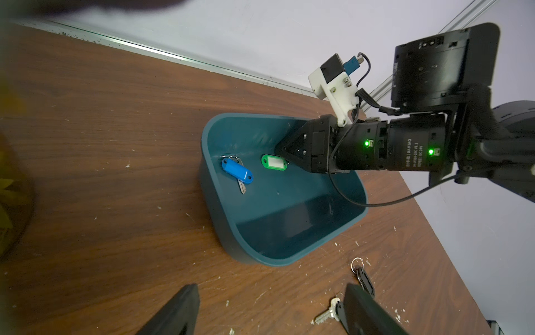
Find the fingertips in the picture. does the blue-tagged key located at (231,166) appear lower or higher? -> higher
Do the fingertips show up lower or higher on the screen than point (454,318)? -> higher
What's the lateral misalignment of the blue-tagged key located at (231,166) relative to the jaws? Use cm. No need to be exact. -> 5 centimeters to the left
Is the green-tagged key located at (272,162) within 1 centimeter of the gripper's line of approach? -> no
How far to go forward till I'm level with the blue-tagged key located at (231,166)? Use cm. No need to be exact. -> 18 centimeters
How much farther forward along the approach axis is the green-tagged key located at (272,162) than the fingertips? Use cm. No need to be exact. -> 22 centimeters
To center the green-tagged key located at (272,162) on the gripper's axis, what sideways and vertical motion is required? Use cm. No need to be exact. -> 1 centimeter to the right, 3 centimeters down
